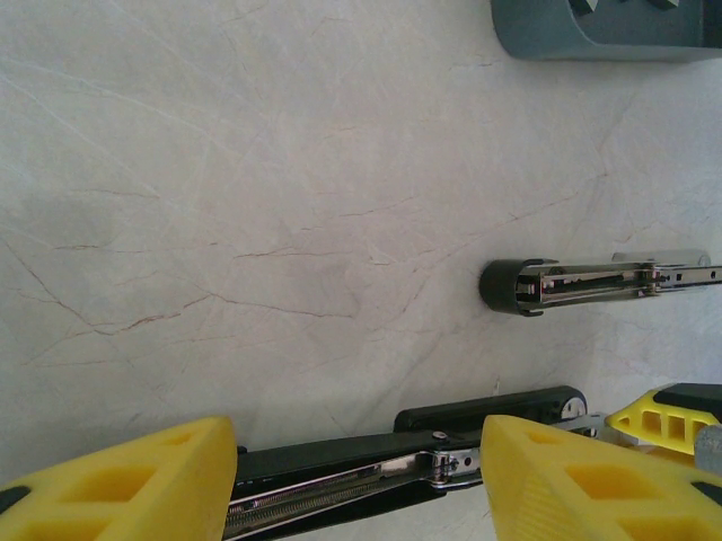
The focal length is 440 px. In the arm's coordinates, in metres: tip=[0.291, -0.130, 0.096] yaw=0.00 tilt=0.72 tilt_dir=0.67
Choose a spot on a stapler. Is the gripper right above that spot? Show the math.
Stapler: pixel (372, 467)
Where the gripper would land: (231, 365)
Offset right in the picture ≈ 0.046 m
Offset up in the picture ≈ -0.040 m
Picture right, in the arm's axes = (cos(yaw), sin(yaw)) = (cos(0.00), sin(0.00)) = (1.000, 0.000)
Picture up, in the arm's axes = (-sin(yaw), cos(yaw)) = (0.000, 1.000)
Move = offset right × picture right + offset up × picture up = 0.046 × (1.000, 0.000) + (-0.040) × (0.000, 1.000) = (0.046, -0.040) m
New position = tip + move = (0.291, -0.130) + (0.046, -0.040) = (0.337, -0.170) m
Length of the move = √(0.046² + (-0.040)²) = 0.061 m
Lined up (within 0.02 m)? 0.061 ≥ 0.02, so no
